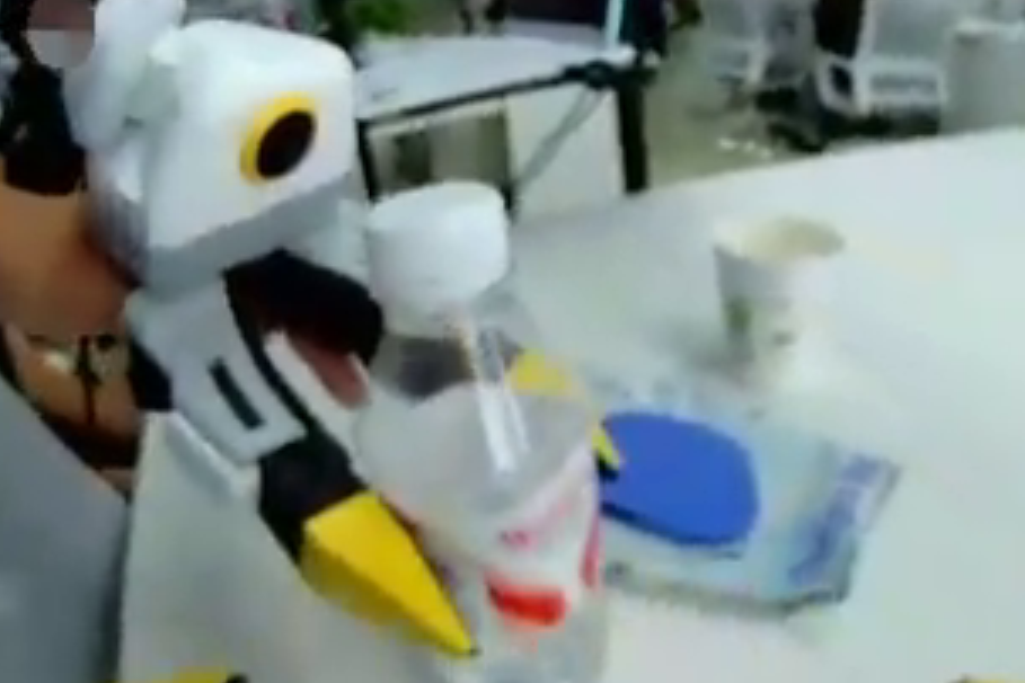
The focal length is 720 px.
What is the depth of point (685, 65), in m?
4.63
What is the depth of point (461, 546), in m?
0.16
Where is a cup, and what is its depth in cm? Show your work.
Position in the image: (759, 319)
Edges: (720, 275), (810, 313)
Apparent size = sqrt((810 - 720)^2 + (313 - 275)^2) = 98 px
Physical size ≈ 5.1 cm
Distance = focal length * physical size / apparent size = 720 * 5.1 / 98 = 37.5 cm
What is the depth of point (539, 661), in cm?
19.1
